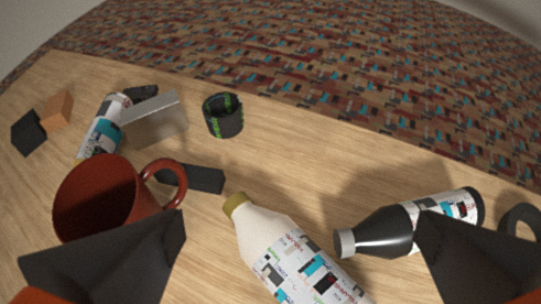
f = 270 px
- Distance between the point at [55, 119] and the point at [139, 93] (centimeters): 17.6 centimetres
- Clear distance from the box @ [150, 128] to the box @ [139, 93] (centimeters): 6.1 centimetres
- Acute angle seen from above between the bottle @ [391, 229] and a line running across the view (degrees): 7°
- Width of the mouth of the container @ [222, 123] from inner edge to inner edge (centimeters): 4.8 centimetres
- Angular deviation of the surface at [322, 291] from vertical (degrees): 87°
